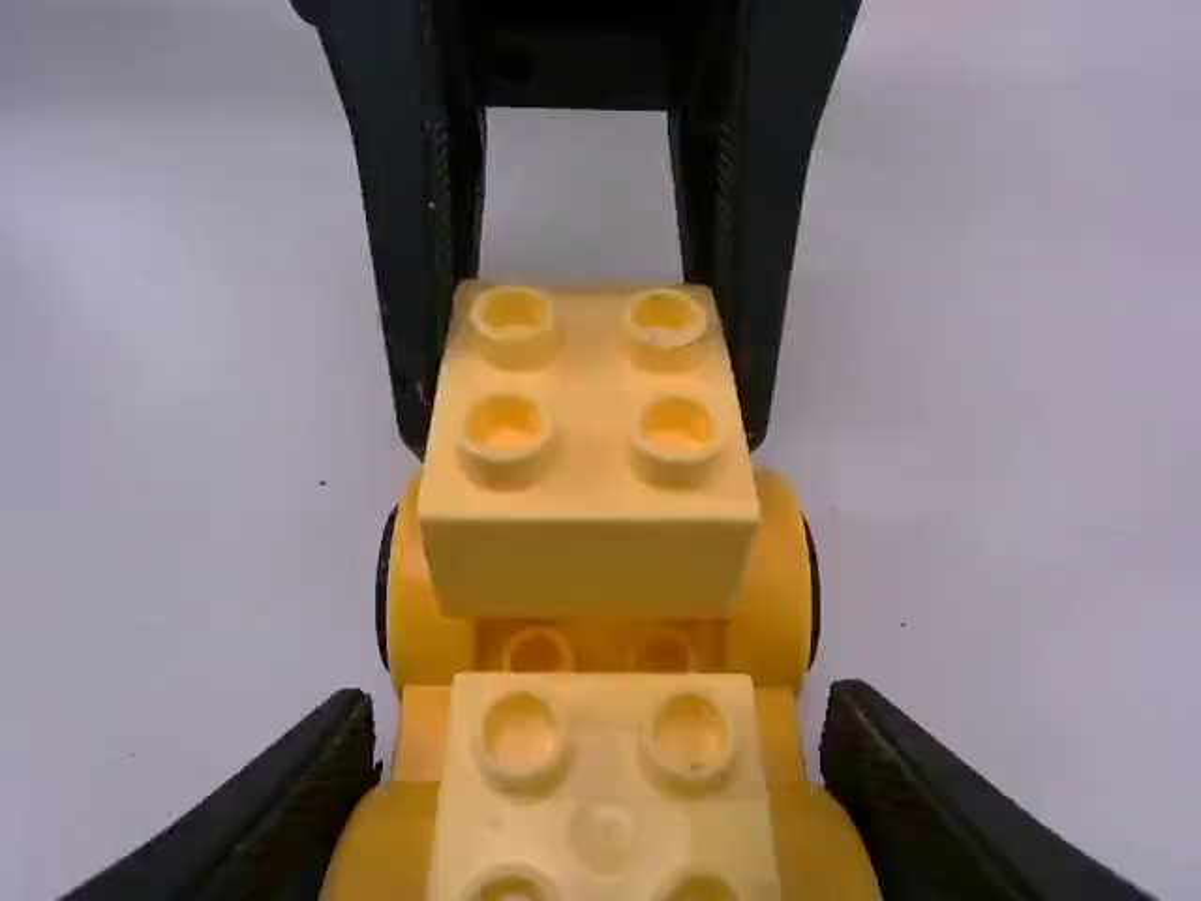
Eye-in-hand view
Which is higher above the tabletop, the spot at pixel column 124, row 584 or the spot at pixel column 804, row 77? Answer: The spot at pixel column 804, row 77 is higher.
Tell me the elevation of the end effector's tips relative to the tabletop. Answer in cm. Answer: The drop is 2 centimetres.
